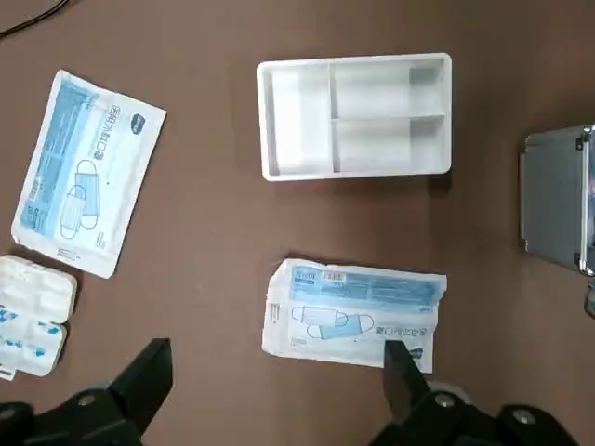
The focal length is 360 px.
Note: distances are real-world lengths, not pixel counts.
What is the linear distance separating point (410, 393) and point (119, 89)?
0.511 meters

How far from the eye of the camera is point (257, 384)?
0.527 m

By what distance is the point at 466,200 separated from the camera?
0.485 metres

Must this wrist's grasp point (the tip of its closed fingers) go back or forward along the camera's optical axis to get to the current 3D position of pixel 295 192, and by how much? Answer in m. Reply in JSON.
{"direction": "forward", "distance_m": 0.332}

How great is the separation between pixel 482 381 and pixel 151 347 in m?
0.538

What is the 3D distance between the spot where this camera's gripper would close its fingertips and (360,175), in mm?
330

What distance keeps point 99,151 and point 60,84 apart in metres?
0.100

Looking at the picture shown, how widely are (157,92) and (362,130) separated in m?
0.274

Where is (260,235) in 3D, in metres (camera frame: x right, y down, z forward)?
(-0.052, 0.010, 0.496)

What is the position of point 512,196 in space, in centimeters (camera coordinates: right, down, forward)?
(28.8, -4.3, 48.3)

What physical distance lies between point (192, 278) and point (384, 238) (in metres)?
0.272

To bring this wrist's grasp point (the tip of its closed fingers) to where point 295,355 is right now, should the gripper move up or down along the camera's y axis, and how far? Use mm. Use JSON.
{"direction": "down", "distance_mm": 130}

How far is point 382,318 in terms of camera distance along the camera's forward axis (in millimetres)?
495

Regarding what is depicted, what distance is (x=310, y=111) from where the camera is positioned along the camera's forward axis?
18.56 inches

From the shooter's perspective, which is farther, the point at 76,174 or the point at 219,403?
the point at 219,403

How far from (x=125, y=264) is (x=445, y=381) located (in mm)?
488

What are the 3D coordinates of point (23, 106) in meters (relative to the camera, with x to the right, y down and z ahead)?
(-0.367, -0.163, 0.477)

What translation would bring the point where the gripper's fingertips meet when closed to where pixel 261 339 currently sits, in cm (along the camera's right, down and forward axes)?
(-4.5, 10.9, 36.1)

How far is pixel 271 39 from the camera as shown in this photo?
1.512 ft

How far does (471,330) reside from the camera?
510 mm

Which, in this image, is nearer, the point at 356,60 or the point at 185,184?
the point at 356,60

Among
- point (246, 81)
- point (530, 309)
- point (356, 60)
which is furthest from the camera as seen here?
point (530, 309)

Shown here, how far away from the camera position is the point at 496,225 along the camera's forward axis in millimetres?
489

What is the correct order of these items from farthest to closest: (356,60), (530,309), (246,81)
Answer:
1. (530,309)
2. (246,81)
3. (356,60)

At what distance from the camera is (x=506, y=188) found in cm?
48.2

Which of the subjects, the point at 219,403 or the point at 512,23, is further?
the point at 219,403

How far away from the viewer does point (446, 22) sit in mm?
454
